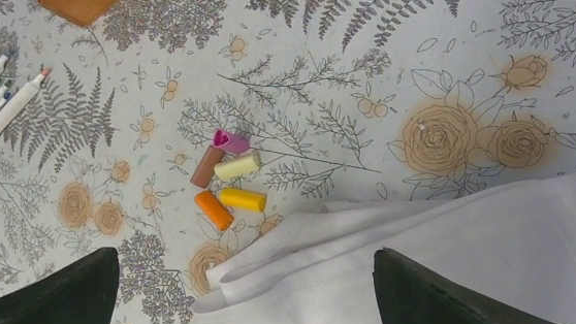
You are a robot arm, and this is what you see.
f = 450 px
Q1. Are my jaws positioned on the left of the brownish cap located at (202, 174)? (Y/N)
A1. N

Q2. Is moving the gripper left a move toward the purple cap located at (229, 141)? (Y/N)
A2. Y

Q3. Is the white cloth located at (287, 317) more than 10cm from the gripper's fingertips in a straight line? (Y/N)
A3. Y

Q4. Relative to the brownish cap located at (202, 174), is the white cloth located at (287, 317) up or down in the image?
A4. down

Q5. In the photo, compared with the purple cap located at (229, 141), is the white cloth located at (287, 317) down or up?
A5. down

